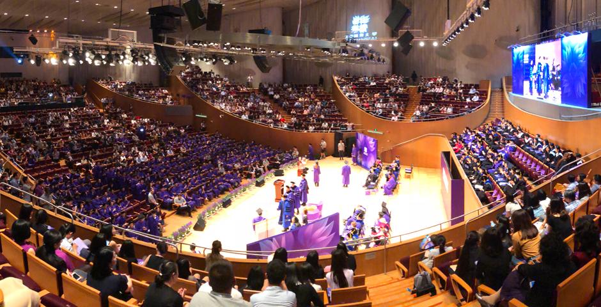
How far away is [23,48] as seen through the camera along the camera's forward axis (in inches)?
910

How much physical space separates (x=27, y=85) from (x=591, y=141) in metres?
29.0

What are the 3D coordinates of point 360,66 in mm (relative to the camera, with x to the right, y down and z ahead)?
(4324, -6200, 33219)

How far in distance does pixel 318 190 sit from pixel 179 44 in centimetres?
921

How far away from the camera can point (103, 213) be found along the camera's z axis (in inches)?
490

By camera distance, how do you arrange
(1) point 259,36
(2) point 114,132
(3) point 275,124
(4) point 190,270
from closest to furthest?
(4) point 190,270 → (1) point 259,36 → (2) point 114,132 → (3) point 275,124

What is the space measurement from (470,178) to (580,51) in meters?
5.18

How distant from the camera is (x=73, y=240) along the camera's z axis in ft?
23.9

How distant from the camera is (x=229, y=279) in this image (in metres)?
2.97

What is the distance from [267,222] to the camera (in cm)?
1336

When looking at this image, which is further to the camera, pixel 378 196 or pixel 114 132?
pixel 114 132

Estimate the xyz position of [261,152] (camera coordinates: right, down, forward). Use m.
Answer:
(-1.99, -0.05, 23.50)

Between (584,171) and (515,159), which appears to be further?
(515,159)

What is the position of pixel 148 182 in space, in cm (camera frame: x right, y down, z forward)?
(-516, 98, 1571)

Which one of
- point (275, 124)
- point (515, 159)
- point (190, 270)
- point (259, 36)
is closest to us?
point (190, 270)

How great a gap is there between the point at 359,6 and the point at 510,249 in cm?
3027

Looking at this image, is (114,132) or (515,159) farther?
(114,132)

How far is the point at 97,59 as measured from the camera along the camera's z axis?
21.9 meters

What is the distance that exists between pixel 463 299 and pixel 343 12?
31.0m

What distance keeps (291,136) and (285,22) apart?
1403cm

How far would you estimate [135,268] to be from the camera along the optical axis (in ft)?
19.6

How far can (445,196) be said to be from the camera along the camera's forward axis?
15359mm

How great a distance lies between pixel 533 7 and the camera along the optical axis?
27719 millimetres
